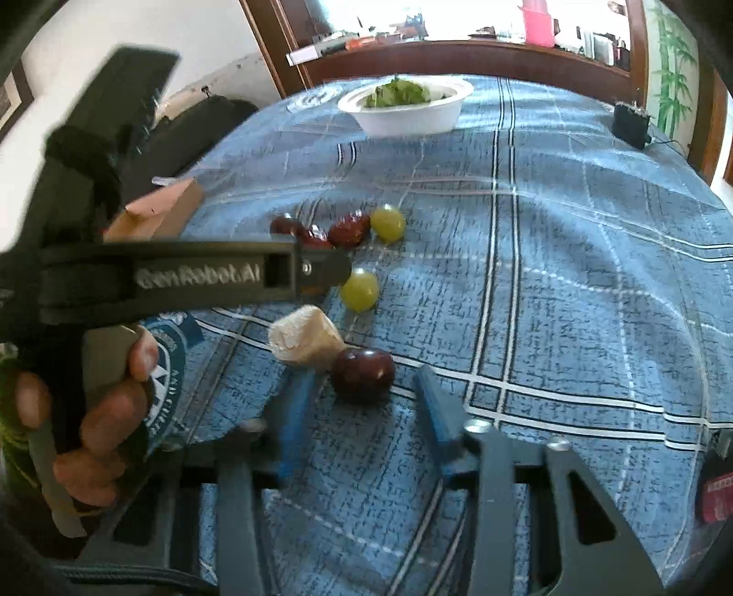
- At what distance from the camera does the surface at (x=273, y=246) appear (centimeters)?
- The depth is 7.6 centimeters.
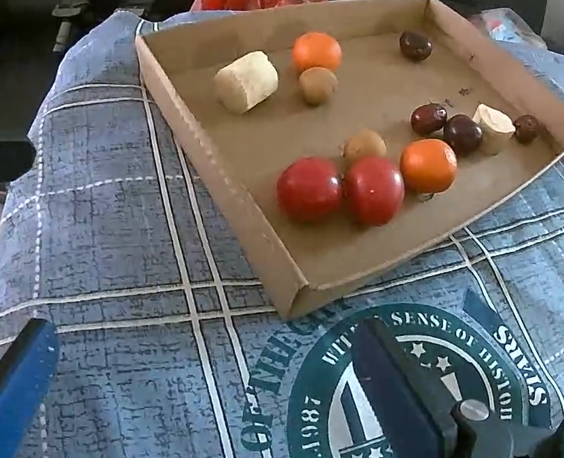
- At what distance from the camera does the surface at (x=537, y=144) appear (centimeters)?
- The depth is 30.3 centimeters.
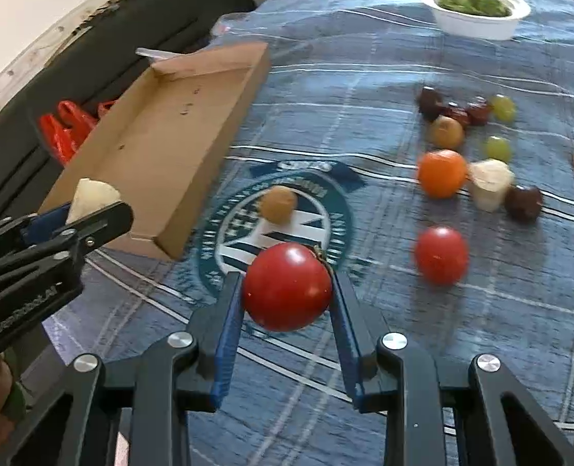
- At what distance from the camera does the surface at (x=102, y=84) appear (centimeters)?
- The depth is 95.4 centimeters.
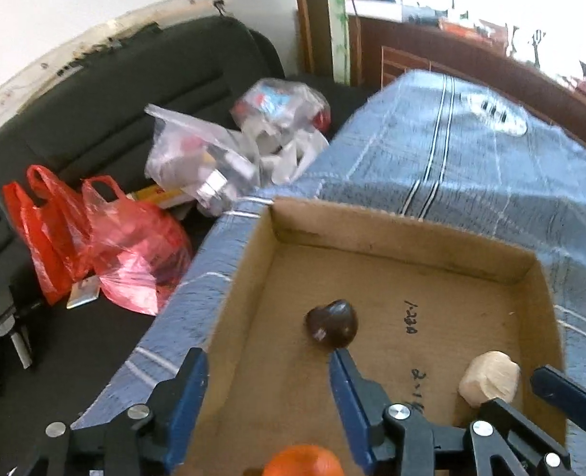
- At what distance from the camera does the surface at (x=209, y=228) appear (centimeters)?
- The depth is 70.3 centimeters.
